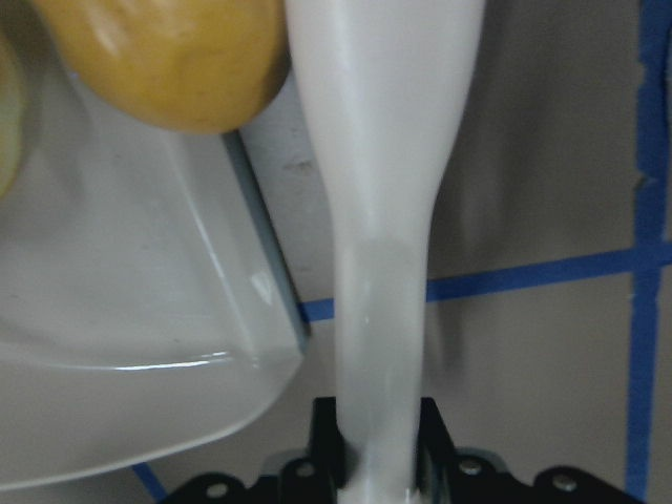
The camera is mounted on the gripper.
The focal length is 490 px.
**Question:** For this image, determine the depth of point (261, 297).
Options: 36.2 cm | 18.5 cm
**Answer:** 18.5 cm

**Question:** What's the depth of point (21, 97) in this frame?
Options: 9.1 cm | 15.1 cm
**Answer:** 15.1 cm

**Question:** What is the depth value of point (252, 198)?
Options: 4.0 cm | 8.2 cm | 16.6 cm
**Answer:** 16.6 cm

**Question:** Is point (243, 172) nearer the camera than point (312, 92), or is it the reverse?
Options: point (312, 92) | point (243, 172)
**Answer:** point (312, 92)

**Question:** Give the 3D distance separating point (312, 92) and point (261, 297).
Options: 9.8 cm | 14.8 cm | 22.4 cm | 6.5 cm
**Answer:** 9.8 cm

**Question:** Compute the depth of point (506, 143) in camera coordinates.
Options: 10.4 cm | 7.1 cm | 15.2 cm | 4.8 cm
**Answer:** 15.2 cm

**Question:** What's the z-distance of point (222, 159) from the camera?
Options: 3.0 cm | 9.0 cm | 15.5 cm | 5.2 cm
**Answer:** 15.5 cm

